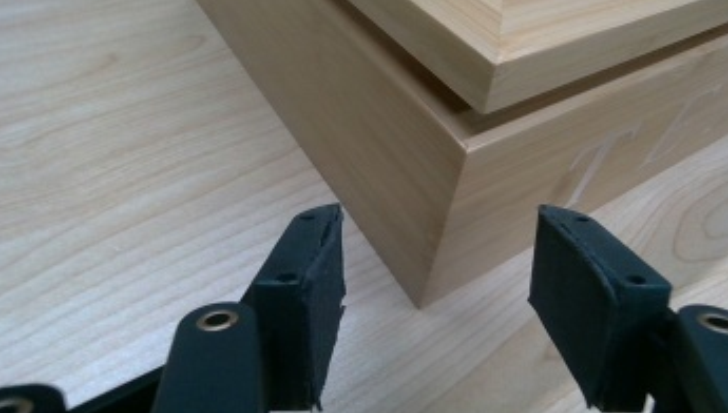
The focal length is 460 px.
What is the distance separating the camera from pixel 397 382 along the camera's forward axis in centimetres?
13.6

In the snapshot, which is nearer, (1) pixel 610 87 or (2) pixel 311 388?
(2) pixel 311 388

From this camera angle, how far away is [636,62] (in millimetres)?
120

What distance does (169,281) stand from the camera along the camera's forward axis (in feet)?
0.508

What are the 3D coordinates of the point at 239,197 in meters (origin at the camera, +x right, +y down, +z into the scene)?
(-0.047, -0.004, 0.179)

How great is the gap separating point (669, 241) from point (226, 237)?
17.2cm

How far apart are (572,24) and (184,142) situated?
0.156 m

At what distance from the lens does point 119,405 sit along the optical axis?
6.2 cm

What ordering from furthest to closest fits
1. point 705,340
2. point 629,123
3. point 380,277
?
point 380,277 → point 629,123 → point 705,340

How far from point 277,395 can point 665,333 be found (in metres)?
0.062

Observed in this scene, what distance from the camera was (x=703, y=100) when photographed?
15.9cm

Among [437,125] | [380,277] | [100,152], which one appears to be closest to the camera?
[437,125]

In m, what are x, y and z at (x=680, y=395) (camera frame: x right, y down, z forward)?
(0.045, 0.027, 0.061)

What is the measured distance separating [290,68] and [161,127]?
0.219 feet

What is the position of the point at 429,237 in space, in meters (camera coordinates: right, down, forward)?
(0.018, 0.008, 0.125)

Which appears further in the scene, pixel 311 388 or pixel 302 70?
pixel 302 70

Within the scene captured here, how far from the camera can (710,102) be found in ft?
0.539

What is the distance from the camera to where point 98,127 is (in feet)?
0.651

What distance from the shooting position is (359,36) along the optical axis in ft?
0.396

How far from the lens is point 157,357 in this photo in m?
0.139

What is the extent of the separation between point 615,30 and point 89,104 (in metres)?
0.205

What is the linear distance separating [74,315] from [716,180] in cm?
26.1
